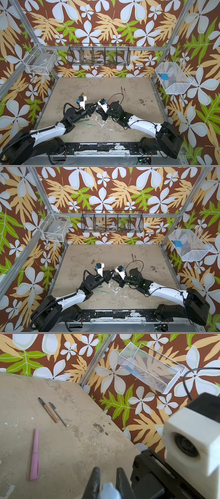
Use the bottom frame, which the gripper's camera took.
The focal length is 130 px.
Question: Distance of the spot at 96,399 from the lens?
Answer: 86.4 centimeters

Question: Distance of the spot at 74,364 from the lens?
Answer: 73.0 centimeters

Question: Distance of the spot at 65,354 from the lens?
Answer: 64.0 centimeters

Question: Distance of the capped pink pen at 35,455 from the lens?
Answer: 31.3 centimeters

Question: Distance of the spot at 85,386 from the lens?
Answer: 88.4 centimeters

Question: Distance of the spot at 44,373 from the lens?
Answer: 62.6 centimeters

